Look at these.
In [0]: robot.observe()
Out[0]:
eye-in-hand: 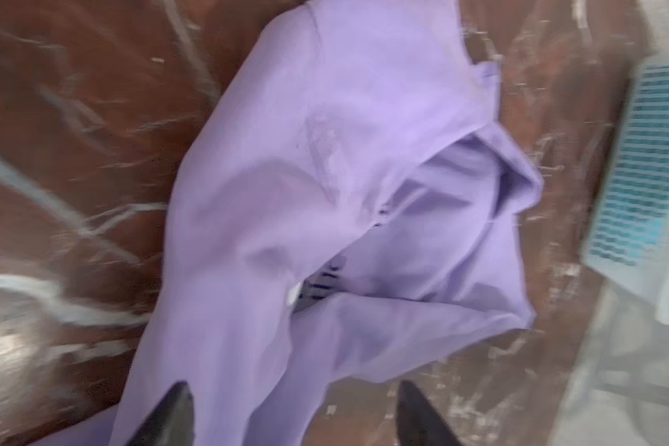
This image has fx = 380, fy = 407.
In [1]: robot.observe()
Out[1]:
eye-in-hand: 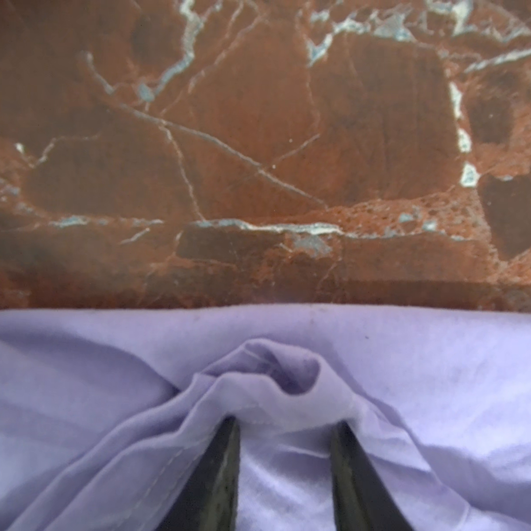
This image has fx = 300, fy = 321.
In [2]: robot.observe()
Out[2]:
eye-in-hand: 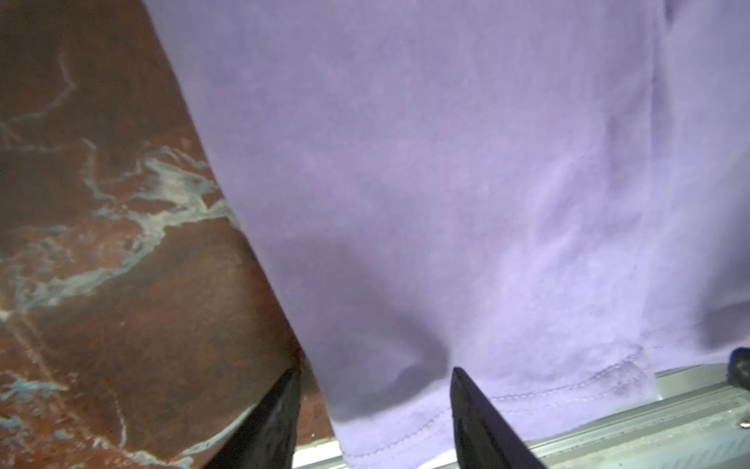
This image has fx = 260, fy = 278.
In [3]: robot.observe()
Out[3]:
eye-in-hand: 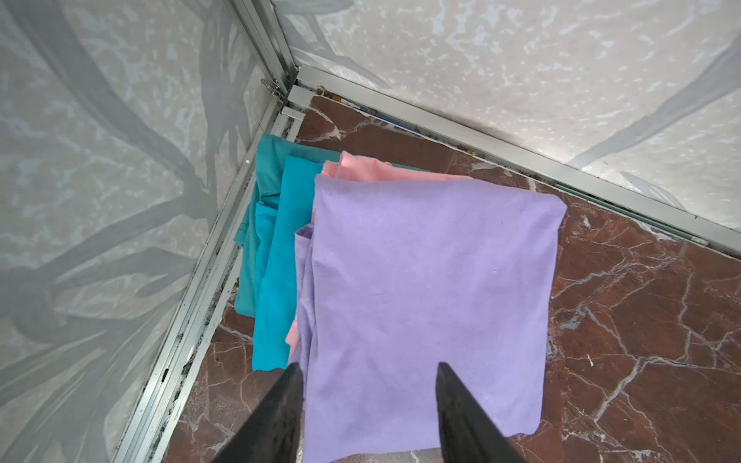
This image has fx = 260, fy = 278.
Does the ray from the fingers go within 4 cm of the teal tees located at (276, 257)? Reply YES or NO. NO
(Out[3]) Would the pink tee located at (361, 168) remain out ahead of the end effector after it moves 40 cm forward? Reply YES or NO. NO
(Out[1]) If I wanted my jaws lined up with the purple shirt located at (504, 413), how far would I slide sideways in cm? Close to 7.2 cm right.
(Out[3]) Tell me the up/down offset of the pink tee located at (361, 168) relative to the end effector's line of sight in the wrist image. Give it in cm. About 2.7 cm up.
